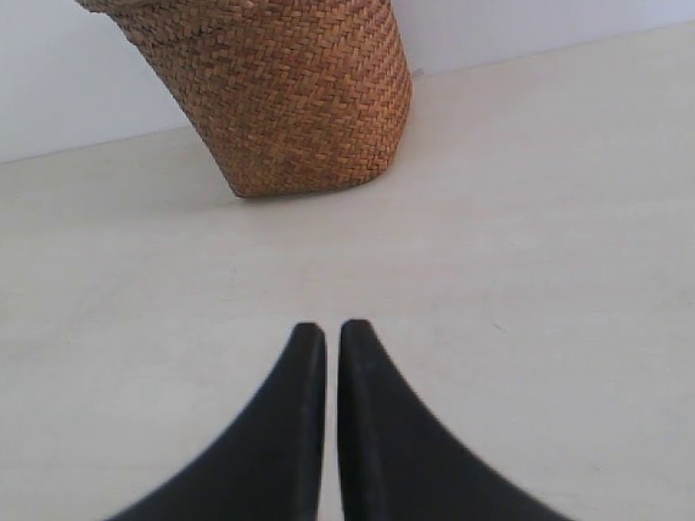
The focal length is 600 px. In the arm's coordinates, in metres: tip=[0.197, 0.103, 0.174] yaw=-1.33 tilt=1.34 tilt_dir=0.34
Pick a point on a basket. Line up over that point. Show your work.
Basket: pixel (268, 34)
Spot straight below the gripper: below the picture
Error right in the picture ≈ -0.061 m
Error up in the picture ≈ 0.344 m
Picture right, in the arm's axes = (cos(yaw), sin(yaw)) = (cos(-1.33), sin(-1.33)) = (0.238, -0.971)
Picture up, in the arm's axes = (-sin(yaw), cos(yaw)) = (0.971, 0.238)
Move = error right * picture right + error up * picture up = -0.061 * (0.238, -0.971) + 0.344 * (0.971, 0.238) = (0.320, 0.141) m
New position = tip + move = (0.197, 0.103) + (0.320, 0.141) = (0.517, 0.244) m
Length of the move = sqrt(0.320^2 + 0.141^2) = 0.350 m
Lined up to begin with (within 0.02 m)? 0.350 >= 0.02, so no
